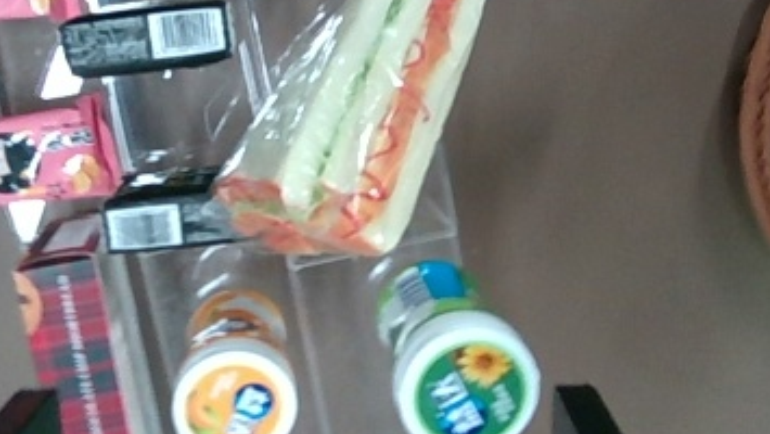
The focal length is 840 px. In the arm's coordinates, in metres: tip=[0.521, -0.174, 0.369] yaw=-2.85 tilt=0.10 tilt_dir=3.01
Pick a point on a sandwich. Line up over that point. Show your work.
Sandwich: at (326, 170)
Going straight down, the gripper lands at: (306, 211)
Error right in the image ≈ 0.007 m
Error up in the image ≈ 0.012 m
Image right, in the arm's axes = (cos(yaw), sin(yaw)) = (cos(-2.85), sin(-2.85)) = (-0.958, -0.287)
Image up, in the arm's axes = (-sin(yaw), cos(yaw)) = (0.287, -0.958)
Move = error right × image right + error up × image up = 0.007 × (-0.958, -0.287) + 0.012 × (0.287, -0.958) = (-0.003, -0.014) m
New position = tip + move = (0.521, -0.174) + (-0.003, -0.014) = (0.518, -0.188) m
Length of the move = √((-0.003)² + (-0.014)²) = 0.014 m
Already lined up (within 0.02 m)? 0.014 < 0.02, so yes
